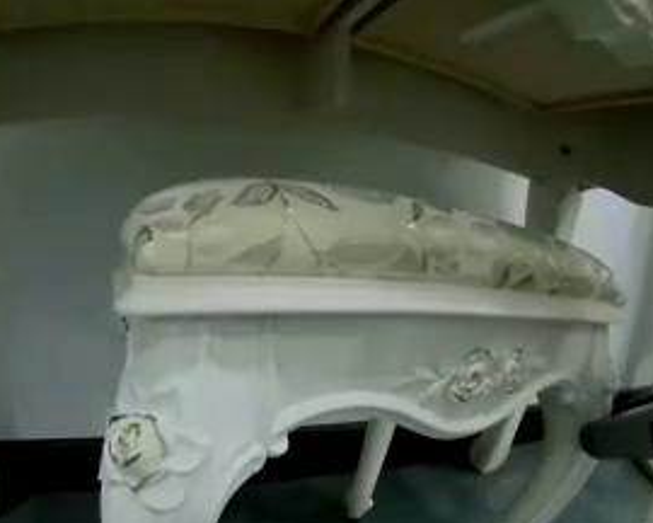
- In terms of depth, which comes first from the camera: the point at [395, 119] or the table at [117, 66]?
- The table at [117, 66]
- I need to know which of the stool at [359, 236] and the point at [497, 369] is farther from the camera.
- The point at [497, 369]
- What is the depth value of the point at [66, 78] in centimetres?
- 30.3cm
- What's the distance from my viewpoint to the point at [119, 187] in centimetres?
- 40.7cm
- Say which is nearer to the lens: the point at [182, 146] or the point at [209, 308].
- The point at [209, 308]
- Please verify whether the lens is less than 20cm from the point at [238, 466].
- Yes
